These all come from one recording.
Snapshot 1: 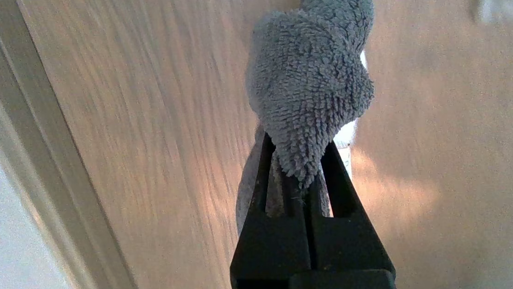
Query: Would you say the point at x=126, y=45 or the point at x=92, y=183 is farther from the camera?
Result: Farther: the point at x=92, y=183
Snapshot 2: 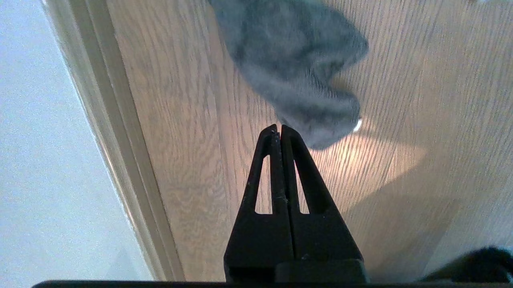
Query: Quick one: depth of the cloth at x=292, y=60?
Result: Roughly 28.4 cm from the viewpoint.
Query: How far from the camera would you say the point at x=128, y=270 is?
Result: It's 39.3 cm away.
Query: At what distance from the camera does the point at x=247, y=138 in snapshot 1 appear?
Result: It's roughly 31.0 cm from the lens.
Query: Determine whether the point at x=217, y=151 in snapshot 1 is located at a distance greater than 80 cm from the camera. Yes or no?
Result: no
